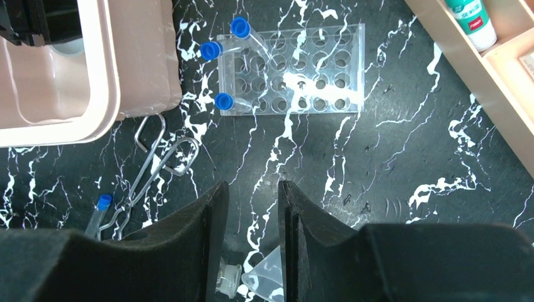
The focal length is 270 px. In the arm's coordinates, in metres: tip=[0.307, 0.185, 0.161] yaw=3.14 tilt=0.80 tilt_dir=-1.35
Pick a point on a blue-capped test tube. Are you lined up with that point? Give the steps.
Blue-capped test tube: at (227, 103)
Going straight down, the gripper lands at: (287, 155)
Error right in the image ≈ -0.036 m
Error up in the image ≈ 0.050 m
Image right, in the arm's axes = (cos(yaw), sin(yaw)) = (cos(3.14), sin(3.14)) = (-1.000, 0.002)
Image up, in the arm's axes = (-sin(yaw), cos(yaw)) = (-0.002, -1.000)
Move = error right * image right + error up * image up = -0.036 * (-1.000, 0.002) + 0.050 * (-0.002, -1.000) = (0.036, -0.050) m
New position = tip + move = (0.307, 0.185) + (0.036, -0.050) = (0.343, 0.135) m
Distance to move = sqrt(0.036^2 + (-0.050)^2) = 0.062 m
Lined up (within 0.02 m)? 0.062 >= 0.02, so no
